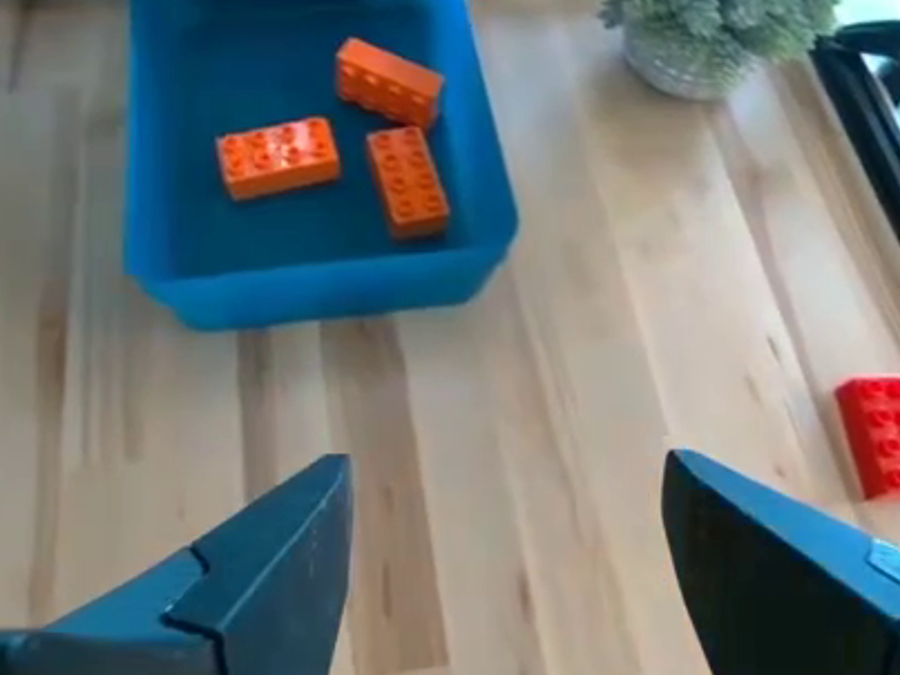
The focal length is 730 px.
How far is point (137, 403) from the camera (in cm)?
37.4
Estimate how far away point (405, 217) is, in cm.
40.8
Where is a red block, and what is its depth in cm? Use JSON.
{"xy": [883, 414], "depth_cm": 38.6}
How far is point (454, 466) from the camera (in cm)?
37.5
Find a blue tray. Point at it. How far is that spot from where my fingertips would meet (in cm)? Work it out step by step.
Where the fingertips would meet: at (517, 479), depth ≈ 10.9 cm
Blue tray: at (327, 244), depth ≈ 42.3 cm
Forward = object depth - fingertip depth = 42.3 - 10.9 = 31.4 cm
Right of the fingertips ≈ -8.0 cm
Down from the fingertips ≈ -8.4 cm
Straight-line distance = √(forward² + right² + down²) = √(31.4² + (-8.0)² + (-8.4)²) = 33.5 cm
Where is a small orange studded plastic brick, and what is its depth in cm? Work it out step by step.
Pixel: (405, 175)
Edge pixels: (380, 190), (436, 174)
Size in the image = √((436 - 380)² + (190 - 174)²) = 58 px
Physical size ≈ 3.4 cm
Distance from the camera = focal length · physical size / size in the image = 730 · 3.4 / 58 = 42.8 cm
